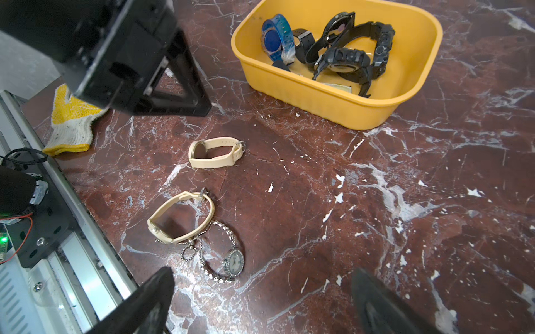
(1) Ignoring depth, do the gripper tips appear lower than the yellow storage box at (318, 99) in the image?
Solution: Yes.
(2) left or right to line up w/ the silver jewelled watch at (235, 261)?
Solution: The silver jewelled watch at (235, 261) is positioned to the gripper's left.
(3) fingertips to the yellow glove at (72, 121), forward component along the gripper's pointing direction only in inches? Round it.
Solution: The yellow glove at (72, 121) lies ahead of the gripper tips, along the gripper axis, by 10 inches.
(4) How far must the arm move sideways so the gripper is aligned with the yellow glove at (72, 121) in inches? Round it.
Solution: The lateral shift required before the jaws line up with the yellow glove at (72, 121) is 13 inches left.
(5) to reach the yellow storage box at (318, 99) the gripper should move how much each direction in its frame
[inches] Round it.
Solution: Seen from the gripper's frame, the fingertips reach the yellow storage box at (318, 99) by moving 3 inches right, 2 inches up and 7 inches forward.
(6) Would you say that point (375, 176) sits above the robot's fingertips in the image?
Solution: Yes.
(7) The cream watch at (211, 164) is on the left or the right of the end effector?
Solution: For alignment with the cream watch at (211, 164), the direction of travel is left.
